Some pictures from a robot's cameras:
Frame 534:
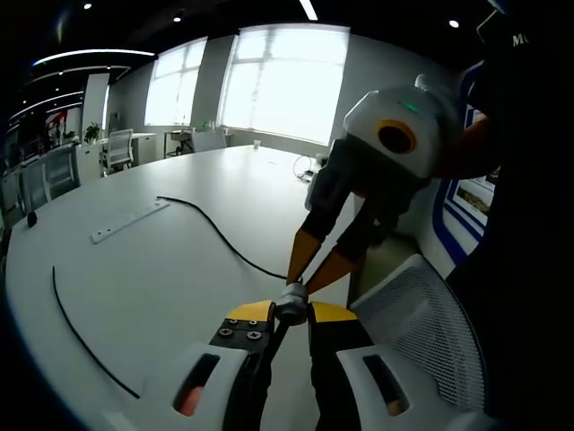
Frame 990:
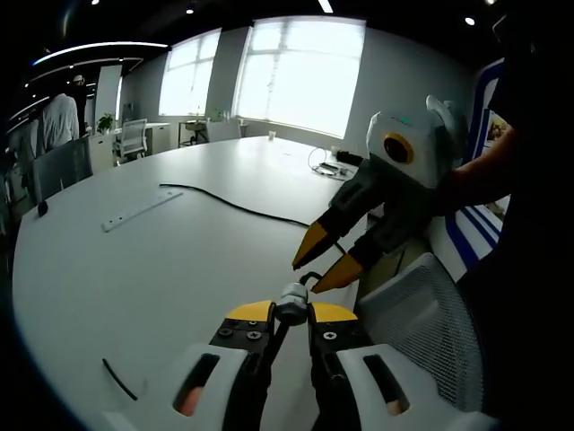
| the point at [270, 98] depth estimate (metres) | 2.33 |
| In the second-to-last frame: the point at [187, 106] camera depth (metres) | 2.70 |
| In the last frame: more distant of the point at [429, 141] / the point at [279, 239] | point at [279, 239] |
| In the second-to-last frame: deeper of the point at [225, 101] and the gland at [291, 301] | point at [225, 101] |
